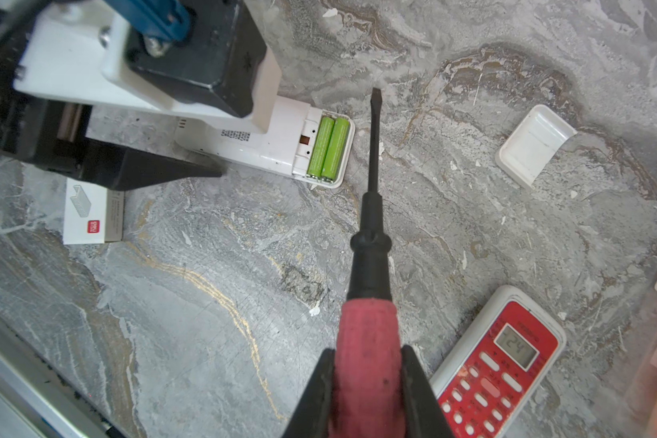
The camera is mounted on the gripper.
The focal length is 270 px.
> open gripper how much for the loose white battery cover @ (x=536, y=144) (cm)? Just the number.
3.6
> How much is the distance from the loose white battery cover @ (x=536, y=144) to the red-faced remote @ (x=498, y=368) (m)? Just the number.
0.155
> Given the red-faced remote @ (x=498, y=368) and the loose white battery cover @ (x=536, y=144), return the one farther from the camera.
loose white battery cover
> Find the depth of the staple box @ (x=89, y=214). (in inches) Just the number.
7.6
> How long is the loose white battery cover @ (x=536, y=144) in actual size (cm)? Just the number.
6.0
